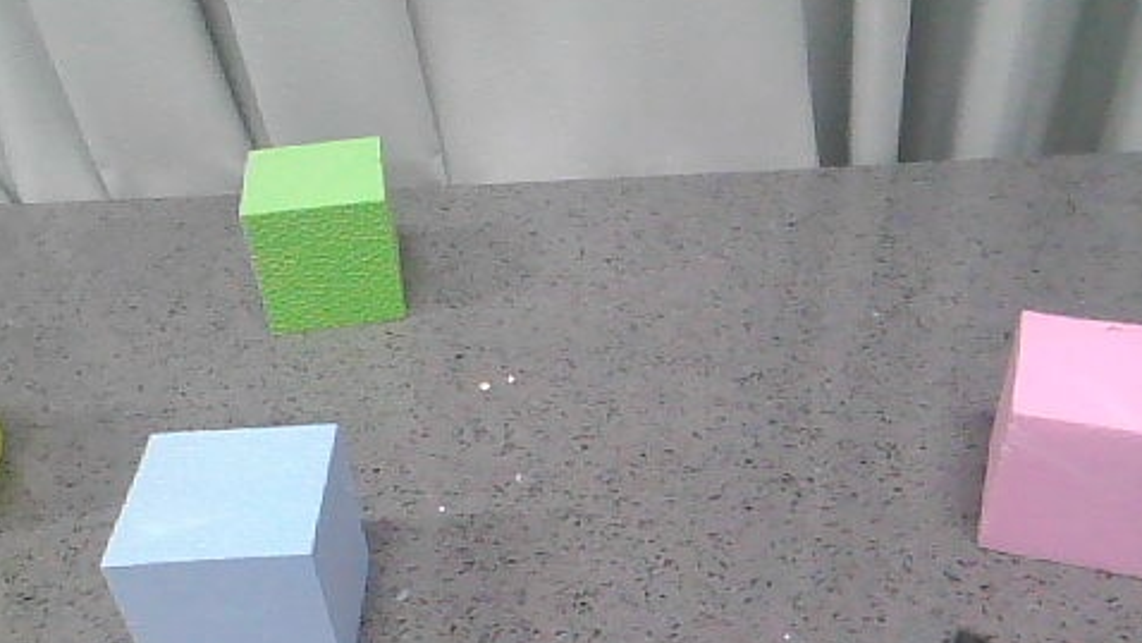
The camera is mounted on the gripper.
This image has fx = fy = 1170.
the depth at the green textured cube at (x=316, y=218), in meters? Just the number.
0.50

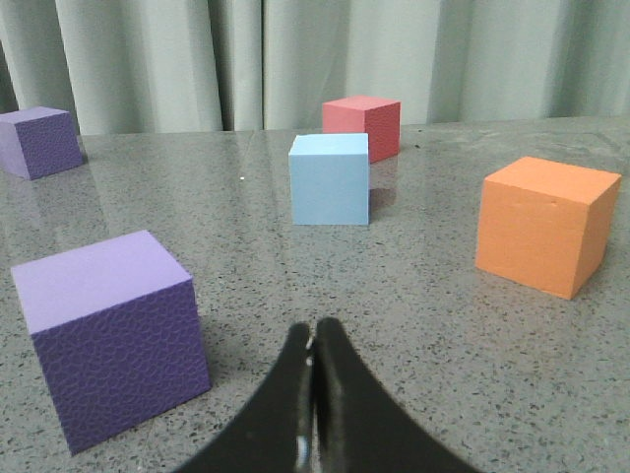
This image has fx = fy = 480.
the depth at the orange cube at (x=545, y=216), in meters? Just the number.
0.27

